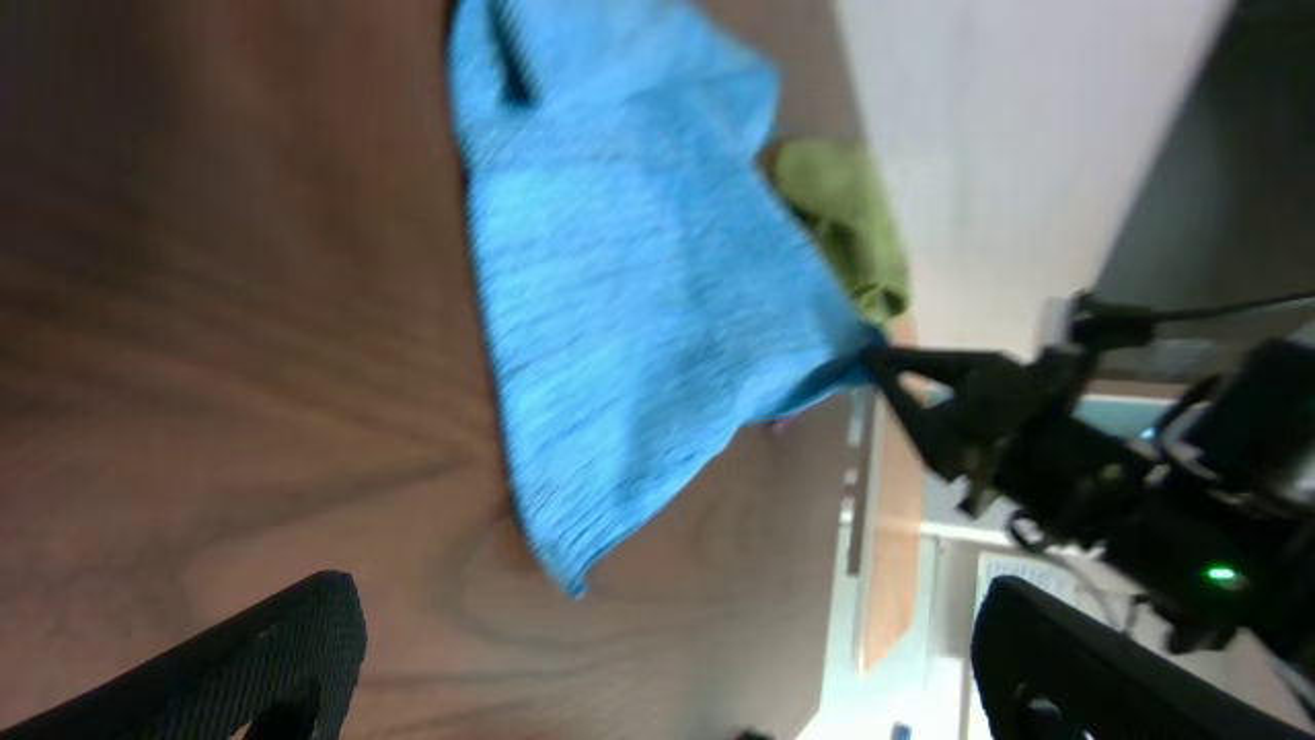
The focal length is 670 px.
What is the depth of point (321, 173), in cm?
17.5
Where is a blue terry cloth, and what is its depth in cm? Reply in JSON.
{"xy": [672, 327], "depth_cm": 36.3}
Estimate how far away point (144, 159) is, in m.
0.14
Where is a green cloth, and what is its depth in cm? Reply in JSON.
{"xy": [824, 173], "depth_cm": 58.7}
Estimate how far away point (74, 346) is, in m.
0.13
